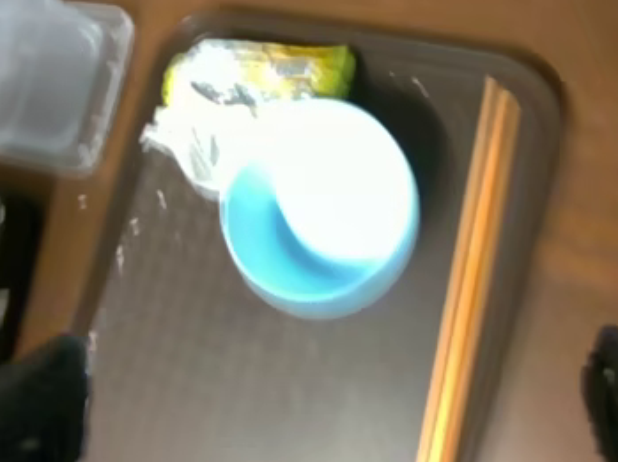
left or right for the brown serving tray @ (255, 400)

Left.

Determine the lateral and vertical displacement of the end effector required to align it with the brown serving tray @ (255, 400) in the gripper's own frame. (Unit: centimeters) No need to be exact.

Left 5 centimeters and down 22 centimeters.

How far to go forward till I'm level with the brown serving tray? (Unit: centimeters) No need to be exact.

Approximately 21 centimeters.

